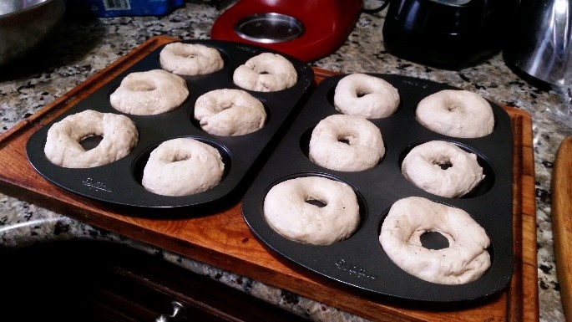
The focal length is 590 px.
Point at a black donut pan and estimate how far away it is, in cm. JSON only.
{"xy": [171, 127], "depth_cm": 59.0}
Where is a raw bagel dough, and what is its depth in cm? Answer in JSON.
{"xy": [435, 260], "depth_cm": 46.0}
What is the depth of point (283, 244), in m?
0.474
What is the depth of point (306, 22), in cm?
79.0
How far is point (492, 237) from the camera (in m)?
0.489
